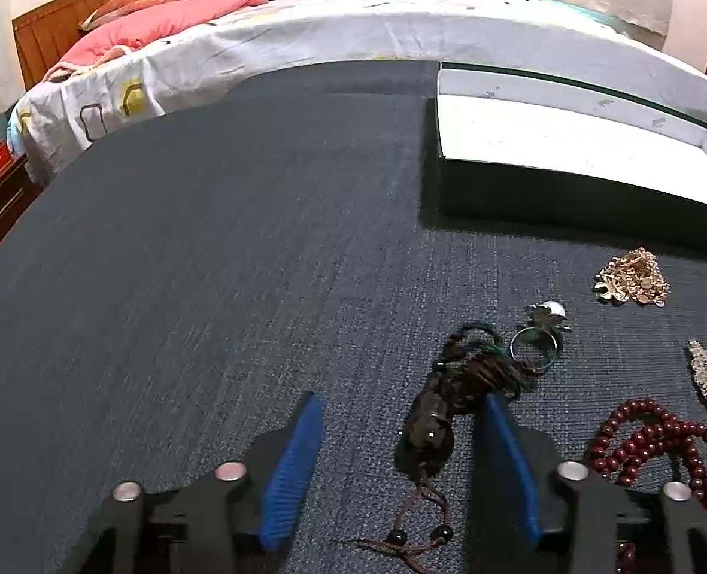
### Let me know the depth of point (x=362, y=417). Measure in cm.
~12.2 centimeters

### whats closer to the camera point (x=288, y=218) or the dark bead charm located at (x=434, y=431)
the dark bead charm located at (x=434, y=431)

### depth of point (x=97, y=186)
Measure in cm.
~28.1 centimeters

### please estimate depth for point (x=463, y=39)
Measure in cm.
~44.8 centimeters

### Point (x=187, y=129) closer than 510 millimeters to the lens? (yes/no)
yes

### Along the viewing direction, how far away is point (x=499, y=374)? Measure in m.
~0.115 meters

